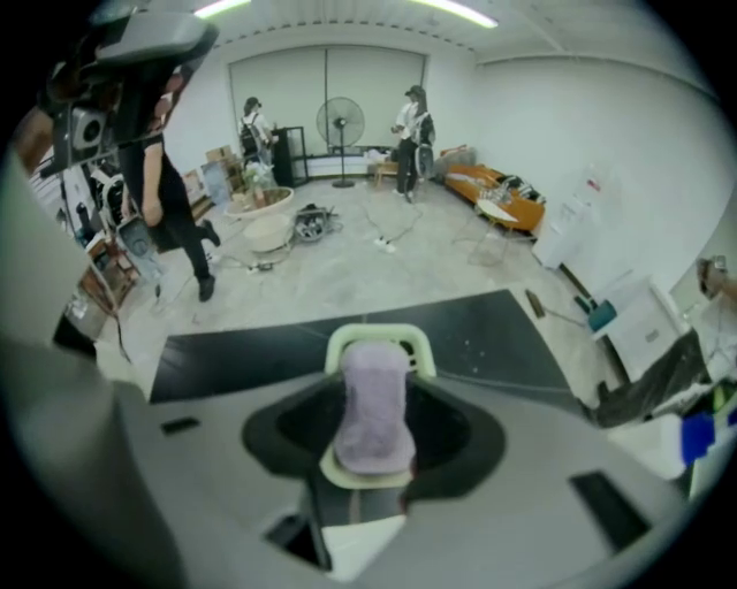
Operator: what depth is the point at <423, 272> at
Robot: 1.41 metres
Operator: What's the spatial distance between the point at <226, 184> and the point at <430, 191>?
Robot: 3.83 metres
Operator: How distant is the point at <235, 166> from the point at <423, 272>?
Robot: 3.73 metres
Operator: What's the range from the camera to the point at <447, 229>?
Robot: 1.95 metres
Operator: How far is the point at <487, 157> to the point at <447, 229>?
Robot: 2.24 metres
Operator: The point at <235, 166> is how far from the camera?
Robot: 2.27 metres
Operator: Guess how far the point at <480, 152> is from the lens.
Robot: 2.54 metres
